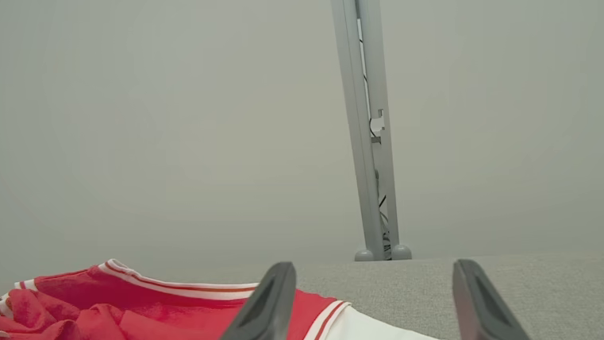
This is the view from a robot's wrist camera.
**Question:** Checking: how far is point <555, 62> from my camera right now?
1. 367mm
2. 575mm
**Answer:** 2

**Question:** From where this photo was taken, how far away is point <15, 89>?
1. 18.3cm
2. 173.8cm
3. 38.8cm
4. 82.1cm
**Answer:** 4

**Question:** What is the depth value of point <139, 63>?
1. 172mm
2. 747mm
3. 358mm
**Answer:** 2

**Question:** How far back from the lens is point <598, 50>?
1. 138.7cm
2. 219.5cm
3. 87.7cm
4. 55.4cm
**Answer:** 4

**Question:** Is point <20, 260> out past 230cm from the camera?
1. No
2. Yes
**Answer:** 1

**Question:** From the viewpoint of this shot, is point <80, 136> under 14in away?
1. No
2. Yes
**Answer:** 1

